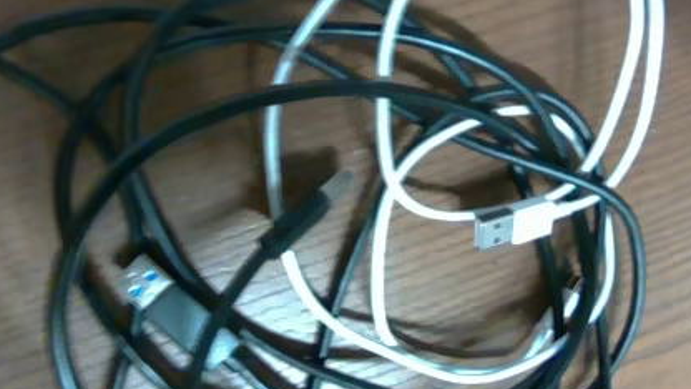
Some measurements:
For this image, determine the depth of the spot at pixel (499, 310).

19.5 centimetres

How far away from the viewer does the spot at pixel (346, 281) sit?

17.6 centimetres

what is distance of the spot at pixel (578, 376) to the camera

20.5 centimetres

What is the distance between the camera and the spot at pixel (40, 113)?

15.3 centimetres

Find the real distance, not the image one, between the spot at pixel (578, 376) and the spot at pixel (573, 251).

5.0 centimetres

quick check: the spot at pixel (70, 90) or the spot at pixel (573, 251) closer to cam?

the spot at pixel (70, 90)

